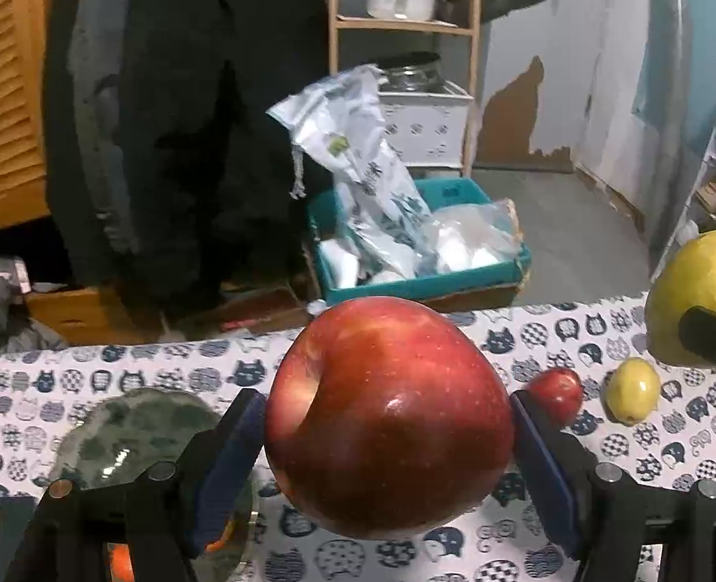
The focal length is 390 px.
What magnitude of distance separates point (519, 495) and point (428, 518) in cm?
31.6

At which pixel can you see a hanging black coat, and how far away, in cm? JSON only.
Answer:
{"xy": [185, 106], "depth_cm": 45.2}

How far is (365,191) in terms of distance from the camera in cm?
57.1

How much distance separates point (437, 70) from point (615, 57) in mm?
1242

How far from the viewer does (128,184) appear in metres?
0.48

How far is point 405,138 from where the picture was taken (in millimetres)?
743

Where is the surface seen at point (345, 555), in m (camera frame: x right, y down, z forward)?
(-0.014, 0.221, 0.268)

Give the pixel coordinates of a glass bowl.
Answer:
(135,433)

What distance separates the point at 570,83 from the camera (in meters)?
1.42

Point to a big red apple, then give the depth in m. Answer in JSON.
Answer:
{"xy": [389, 417], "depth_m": 0.078}

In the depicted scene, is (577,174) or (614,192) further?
(577,174)

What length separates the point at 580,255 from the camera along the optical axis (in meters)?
1.21

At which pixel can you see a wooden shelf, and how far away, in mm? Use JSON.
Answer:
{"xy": [404, 25], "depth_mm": 623}

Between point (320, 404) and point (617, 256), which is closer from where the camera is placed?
point (320, 404)

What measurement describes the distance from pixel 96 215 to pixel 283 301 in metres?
0.43

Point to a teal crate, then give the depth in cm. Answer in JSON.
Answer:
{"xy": [417, 257], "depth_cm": 63.3}

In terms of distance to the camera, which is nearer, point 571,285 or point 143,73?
point 143,73

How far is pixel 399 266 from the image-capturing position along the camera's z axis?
0.62 metres

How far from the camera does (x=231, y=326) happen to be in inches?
31.99

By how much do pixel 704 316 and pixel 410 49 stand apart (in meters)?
1.03

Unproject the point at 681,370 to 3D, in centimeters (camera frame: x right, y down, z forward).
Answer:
(45.5, 11.4, 39.3)

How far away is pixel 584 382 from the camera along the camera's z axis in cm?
41.9

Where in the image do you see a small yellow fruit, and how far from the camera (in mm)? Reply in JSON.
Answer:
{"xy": [631, 390], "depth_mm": 348}
